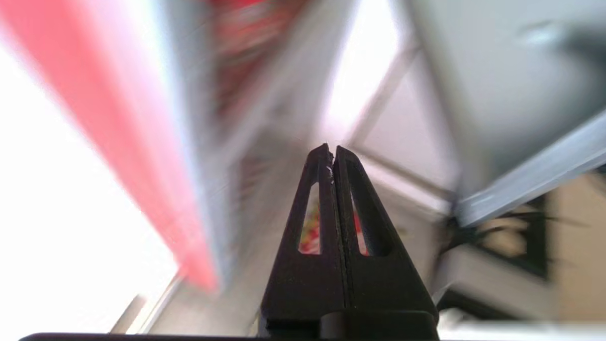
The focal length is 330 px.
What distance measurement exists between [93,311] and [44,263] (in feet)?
0.854

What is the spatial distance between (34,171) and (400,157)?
1.119 metres

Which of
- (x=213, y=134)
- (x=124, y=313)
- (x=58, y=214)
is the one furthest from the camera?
(x=124, y=313)

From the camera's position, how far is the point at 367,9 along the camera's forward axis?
0.837m

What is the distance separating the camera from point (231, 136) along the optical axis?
40.5cm

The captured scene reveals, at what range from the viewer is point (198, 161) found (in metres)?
0.323

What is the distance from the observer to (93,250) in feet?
1.847

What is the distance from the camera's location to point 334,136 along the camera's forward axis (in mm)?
1296

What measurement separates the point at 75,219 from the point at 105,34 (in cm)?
37.6

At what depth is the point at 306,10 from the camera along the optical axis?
20.97 inches

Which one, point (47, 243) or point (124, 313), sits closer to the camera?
point (47, 243)

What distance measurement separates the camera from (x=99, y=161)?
0.440 metres

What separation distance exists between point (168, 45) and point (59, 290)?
0.556 meters

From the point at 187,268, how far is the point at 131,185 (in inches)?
20.10

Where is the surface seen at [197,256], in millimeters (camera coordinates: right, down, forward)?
(-222, 179, 680)

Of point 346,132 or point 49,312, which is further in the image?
point 346,132

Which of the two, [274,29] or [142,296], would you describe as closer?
[274,29]

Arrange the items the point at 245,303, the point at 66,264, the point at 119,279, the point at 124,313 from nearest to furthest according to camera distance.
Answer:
the point at 66,264 → the point at 119,279 → the point at 124,313 → the point at 245,303

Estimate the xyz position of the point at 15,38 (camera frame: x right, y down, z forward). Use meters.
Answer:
(-0.240, -0.110, 0.267)

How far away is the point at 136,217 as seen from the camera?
23.82 inches

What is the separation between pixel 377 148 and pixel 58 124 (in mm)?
1059

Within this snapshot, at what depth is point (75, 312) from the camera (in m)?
0.621

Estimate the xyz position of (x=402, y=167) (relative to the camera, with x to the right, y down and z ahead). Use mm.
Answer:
(394, -15, 1301)
